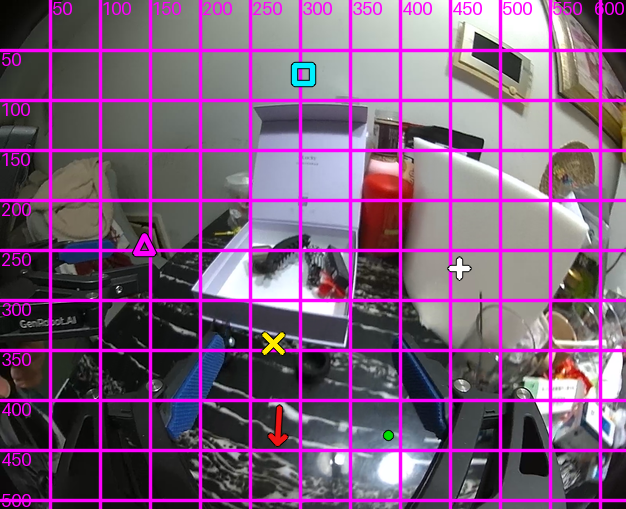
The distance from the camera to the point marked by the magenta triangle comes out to 962 millimetres.
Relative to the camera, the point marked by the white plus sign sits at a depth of 266 millimetres.
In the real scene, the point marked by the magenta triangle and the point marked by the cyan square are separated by 994 millimetres, point to point.
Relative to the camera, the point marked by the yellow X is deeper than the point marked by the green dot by 107 millimetres.
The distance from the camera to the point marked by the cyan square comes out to 480 millimetres.
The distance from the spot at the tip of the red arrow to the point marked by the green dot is 123 millimetres.
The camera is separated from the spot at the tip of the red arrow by 208 millimetres.
